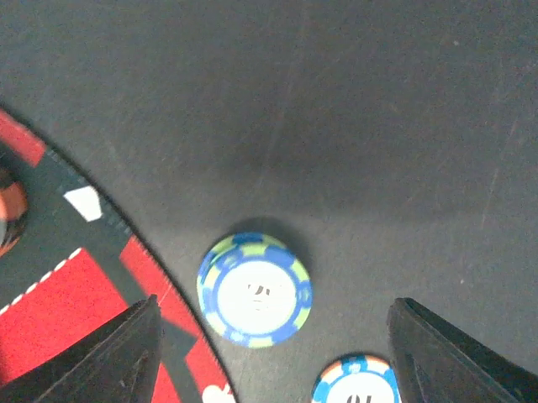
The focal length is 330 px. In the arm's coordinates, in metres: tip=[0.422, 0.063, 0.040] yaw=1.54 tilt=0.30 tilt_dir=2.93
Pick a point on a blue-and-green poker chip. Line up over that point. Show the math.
Blue-and-green poker chip: at (255, 290)
Where the gripper would land: (271, 287)
Gap right in the picture: about -0.006 m
Gap up in the picture: about -0.001 m
Picture right, in the arm's axes = (cos(yaw), sin(yaw)) = (cos(1.54), sin(1.54)) = (0.031, 1.000)
Picture up, in the arm's axes = (-sin(yaw), cos(yaw)) = (-1.000, 0.031)
Move = gap right * picture right + gap up * picture up = -0.006 * (0.031, 1.000) + (-0.001) * (-1.000, 0.031) = (0.001, -0.006) m
Target = tip + move = (0.422, 0.063) + (0.001, -0.006) = (0.423, 0.057) m
Distance to move = sqrt(0.001^2 + (-0.006)^2) = 0.006 m
Lined up to begin with (within 0.02 m)? 0.006 < 0.02, so yes
